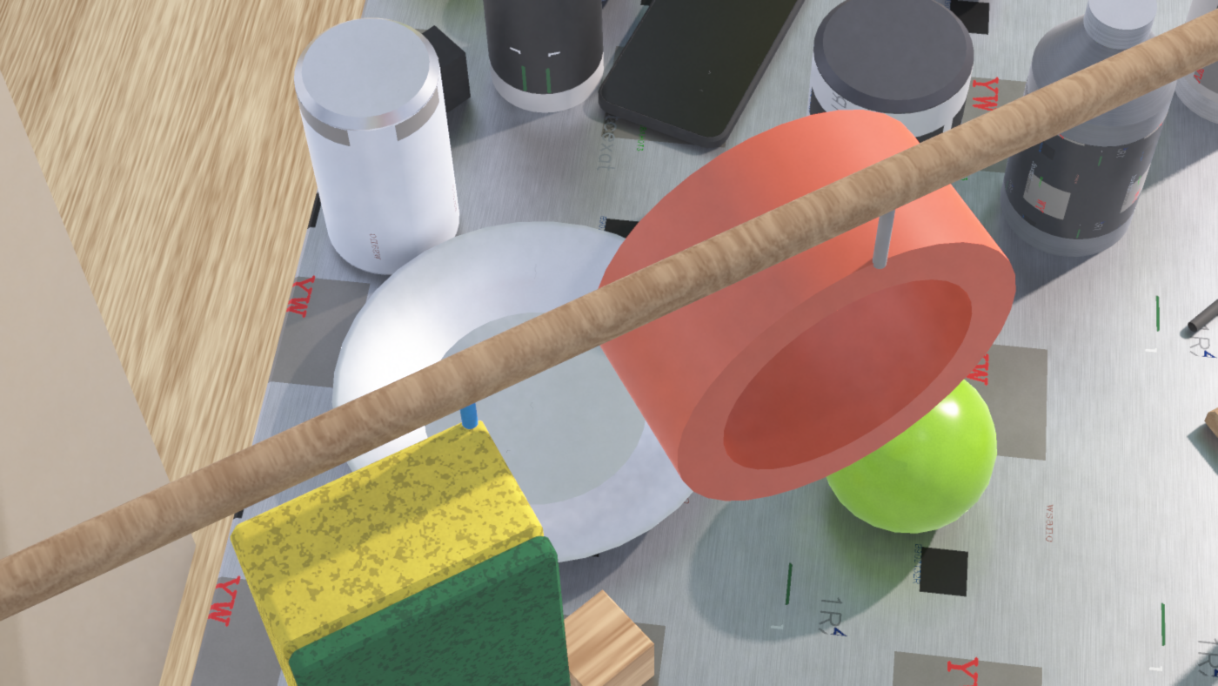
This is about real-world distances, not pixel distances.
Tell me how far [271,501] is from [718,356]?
0.483 m

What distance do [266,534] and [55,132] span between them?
1.862m

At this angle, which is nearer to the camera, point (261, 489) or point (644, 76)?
point (261, 489)

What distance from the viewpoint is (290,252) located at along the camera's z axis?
2124 mm

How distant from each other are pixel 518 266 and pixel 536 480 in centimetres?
11.4

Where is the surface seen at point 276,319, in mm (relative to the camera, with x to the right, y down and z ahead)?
(-337, -23, 2079)

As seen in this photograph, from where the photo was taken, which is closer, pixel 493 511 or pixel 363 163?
pixel 493 511

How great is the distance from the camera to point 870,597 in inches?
36.06

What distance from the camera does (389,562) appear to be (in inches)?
17.49

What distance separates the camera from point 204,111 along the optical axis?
7.306 feet

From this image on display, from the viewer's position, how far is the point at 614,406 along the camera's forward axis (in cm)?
96.7

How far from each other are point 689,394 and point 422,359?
1.569ft

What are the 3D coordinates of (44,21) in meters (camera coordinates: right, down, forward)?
(-0.633, -0.361, 2.301)

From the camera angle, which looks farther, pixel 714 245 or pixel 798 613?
pixel 798 613

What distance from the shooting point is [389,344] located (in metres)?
0.975

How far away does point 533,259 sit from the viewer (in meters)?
0.999

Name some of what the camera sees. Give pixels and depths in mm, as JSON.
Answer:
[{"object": "can", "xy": [378, 141], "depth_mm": 922}]

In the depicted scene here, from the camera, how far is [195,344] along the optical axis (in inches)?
81.31
